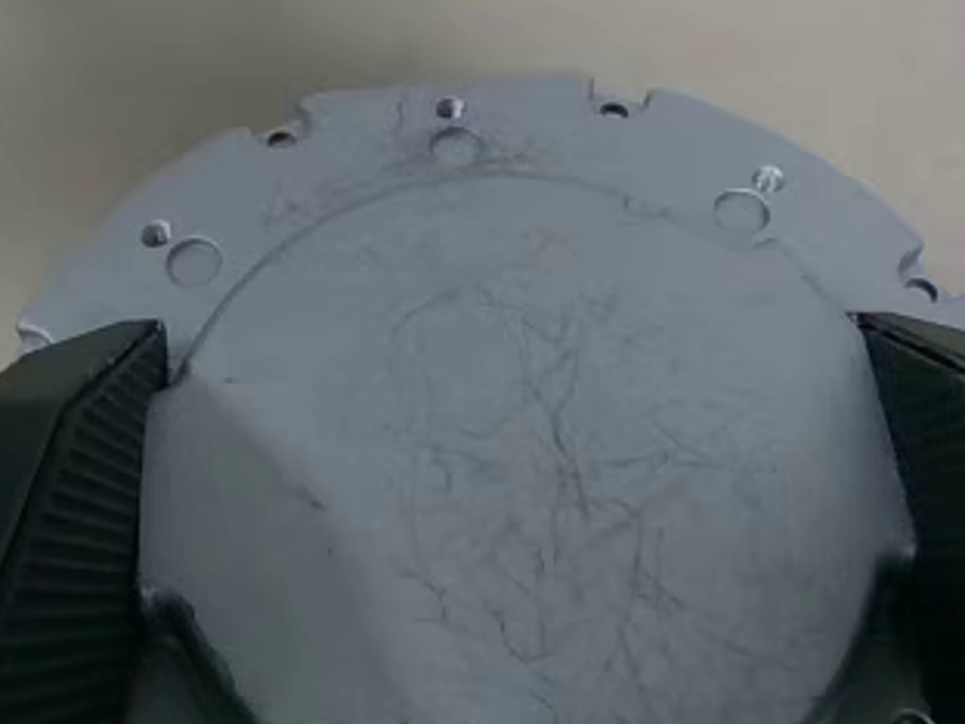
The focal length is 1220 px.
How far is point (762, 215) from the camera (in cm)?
10.6
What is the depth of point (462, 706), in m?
0.080
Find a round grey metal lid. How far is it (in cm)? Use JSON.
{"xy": [527, 521], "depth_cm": 8.7}
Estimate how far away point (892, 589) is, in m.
0.086
